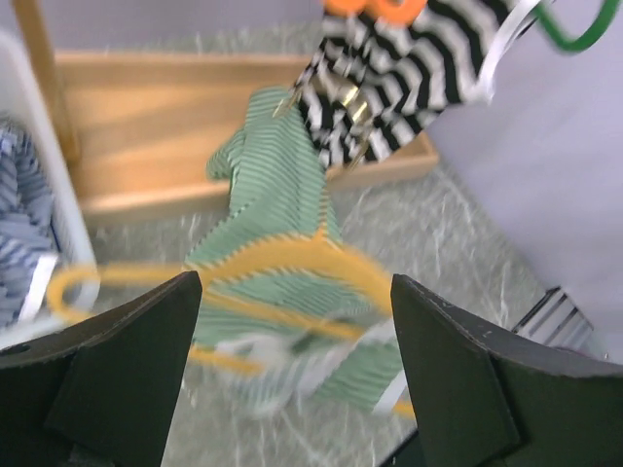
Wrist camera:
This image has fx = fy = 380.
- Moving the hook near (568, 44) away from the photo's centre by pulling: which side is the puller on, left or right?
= right
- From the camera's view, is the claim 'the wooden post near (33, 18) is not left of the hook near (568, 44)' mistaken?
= yes
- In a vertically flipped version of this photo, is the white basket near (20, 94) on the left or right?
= left
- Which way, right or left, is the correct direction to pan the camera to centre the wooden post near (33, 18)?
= left
